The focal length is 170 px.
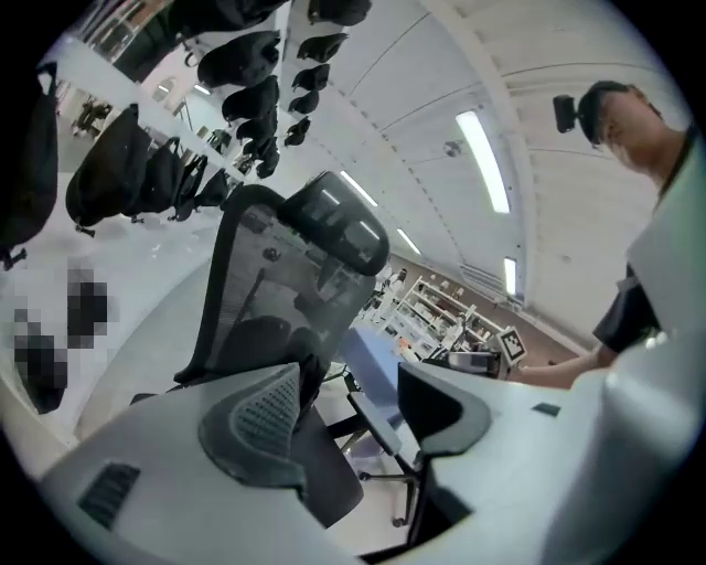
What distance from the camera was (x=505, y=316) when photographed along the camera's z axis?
3.236 m

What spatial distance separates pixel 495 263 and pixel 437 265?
2.072m

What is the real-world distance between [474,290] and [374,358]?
181.27 inches

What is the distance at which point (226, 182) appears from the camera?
68.7 cm

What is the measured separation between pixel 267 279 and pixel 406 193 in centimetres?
388.9

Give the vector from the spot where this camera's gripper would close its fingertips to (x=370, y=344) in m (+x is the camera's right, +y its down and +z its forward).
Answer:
(0.104, 0.334, 0.898)

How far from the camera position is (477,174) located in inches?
67.56

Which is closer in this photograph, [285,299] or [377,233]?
[285,299]

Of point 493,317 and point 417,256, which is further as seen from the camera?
point 417,256

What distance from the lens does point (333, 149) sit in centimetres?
346.2

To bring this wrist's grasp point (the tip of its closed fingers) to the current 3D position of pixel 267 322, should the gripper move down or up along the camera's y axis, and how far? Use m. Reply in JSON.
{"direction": "down", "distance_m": 0.051}

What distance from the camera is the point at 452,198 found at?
250.6cm

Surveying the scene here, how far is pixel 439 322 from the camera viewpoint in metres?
4.159

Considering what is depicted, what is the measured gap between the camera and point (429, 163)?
2.176 m

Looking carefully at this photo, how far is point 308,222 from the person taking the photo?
386 millimetres

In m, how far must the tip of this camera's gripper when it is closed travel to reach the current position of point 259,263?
0.356

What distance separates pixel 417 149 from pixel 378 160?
3.515 feet

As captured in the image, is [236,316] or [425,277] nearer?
[236,316]

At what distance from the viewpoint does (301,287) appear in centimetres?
45.8

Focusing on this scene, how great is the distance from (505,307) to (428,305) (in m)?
2.114

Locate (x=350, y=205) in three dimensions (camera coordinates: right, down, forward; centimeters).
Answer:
(-0.5, -21.3, 43.3)

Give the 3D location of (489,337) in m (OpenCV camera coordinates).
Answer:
(3.195, 1.257, 3.148)

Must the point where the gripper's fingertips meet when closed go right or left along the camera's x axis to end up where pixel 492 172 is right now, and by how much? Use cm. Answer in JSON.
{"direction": "right", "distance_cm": 138.6}

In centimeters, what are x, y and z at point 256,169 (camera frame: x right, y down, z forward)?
(-87.8, -104.9, 123.1)

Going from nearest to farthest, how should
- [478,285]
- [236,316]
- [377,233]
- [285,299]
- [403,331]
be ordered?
[236,316]
[285,299]
[377,233]
[403,331]
[478,285]

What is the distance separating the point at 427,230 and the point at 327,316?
450.4 centimetres

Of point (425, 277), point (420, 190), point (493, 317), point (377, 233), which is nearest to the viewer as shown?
point (377, 233)
